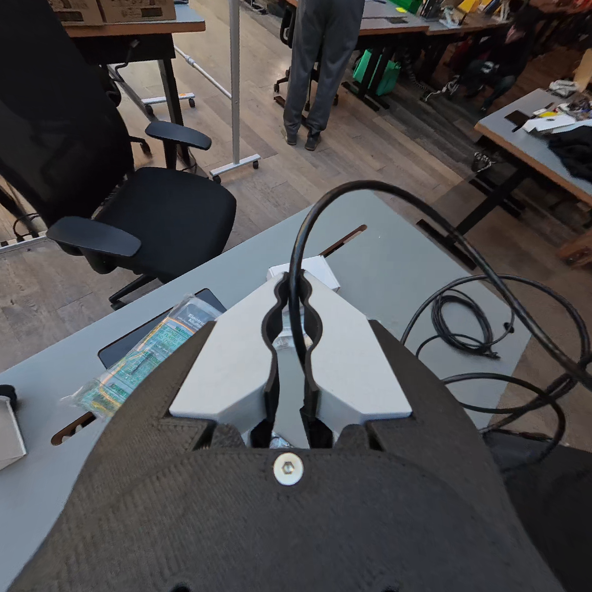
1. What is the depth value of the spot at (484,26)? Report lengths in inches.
108.5 inches
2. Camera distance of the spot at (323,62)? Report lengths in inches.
68.5 inches
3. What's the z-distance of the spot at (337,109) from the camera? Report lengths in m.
2.664 meters
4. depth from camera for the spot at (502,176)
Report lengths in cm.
270.8 centimeters
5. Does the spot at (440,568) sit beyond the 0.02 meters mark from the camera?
yes
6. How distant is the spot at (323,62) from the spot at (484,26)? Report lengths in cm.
254.7 centimeters
